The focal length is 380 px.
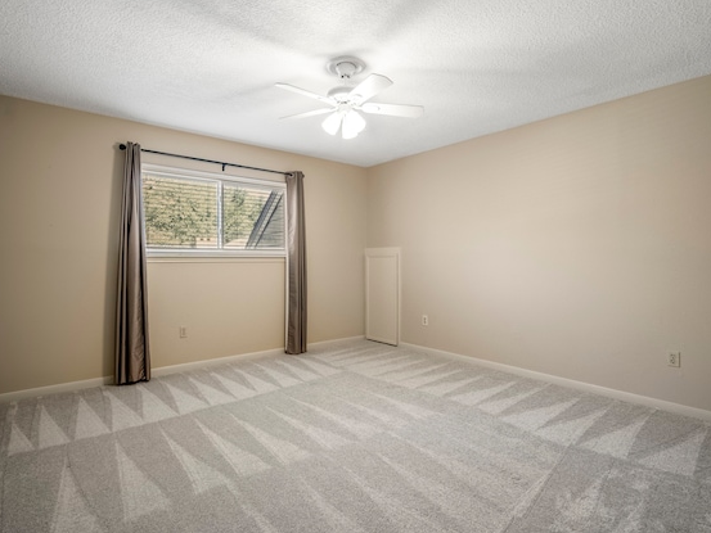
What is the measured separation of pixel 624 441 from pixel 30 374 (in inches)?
174

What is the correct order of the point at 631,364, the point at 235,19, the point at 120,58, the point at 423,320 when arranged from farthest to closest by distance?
the point at 423,320 > the point at 631,364 > the point at 120,58 > the point at 235,19

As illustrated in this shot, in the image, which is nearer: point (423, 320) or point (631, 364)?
point (631, 364)

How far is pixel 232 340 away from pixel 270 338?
0.47 m

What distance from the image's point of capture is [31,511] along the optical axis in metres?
1.68

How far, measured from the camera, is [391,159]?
5121 mm

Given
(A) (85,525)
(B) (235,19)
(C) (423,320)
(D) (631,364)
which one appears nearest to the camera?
(A) (85,525)

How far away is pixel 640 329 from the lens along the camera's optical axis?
10.1 ft

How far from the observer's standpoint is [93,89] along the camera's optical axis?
2.89 meters

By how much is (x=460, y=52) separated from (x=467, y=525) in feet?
8.52

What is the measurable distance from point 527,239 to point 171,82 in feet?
11.0

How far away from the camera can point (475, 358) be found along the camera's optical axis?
4.20 m

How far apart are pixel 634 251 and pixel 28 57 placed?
14.9 feet

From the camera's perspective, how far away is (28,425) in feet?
8.38

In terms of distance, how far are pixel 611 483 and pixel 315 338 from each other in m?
3.45

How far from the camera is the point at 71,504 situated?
175cm

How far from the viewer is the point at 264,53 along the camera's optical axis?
244 centimetres

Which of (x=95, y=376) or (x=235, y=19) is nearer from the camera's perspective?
(x=235, y=19)

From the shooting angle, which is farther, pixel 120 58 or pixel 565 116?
pixel 565 116

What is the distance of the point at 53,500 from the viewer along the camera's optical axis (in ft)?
5.82

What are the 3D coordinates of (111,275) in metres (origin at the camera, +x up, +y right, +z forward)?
(-0.08, -2.26, 3.48)

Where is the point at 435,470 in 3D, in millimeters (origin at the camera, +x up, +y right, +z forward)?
(-1101, 427, 2076)

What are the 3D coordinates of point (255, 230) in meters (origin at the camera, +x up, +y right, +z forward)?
(0.42, -1.19, 4.49)
